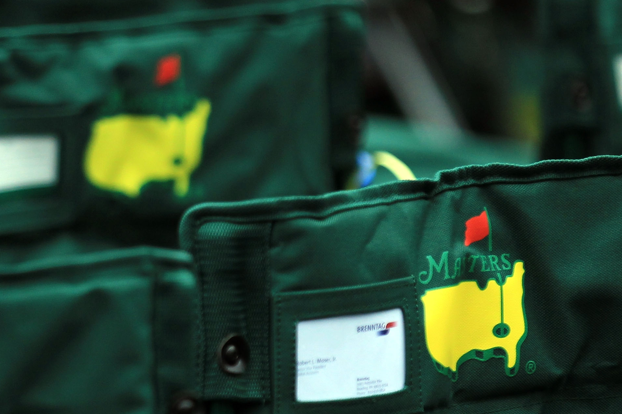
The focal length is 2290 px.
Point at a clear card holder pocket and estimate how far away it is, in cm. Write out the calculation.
Location: (346, 355)
Edges: (272, 391), (422, 316)
Apparent size = √((422 - 272)² + (391 - 316)²) = 168 px
Actual size ≈ 13.2 cm
Depth = focal length × actual size / apparent size = 2290 × 13.2 / 168 = 179.9 cm
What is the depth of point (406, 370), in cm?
183.5
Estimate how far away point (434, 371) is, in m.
1.859
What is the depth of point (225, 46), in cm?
240.3
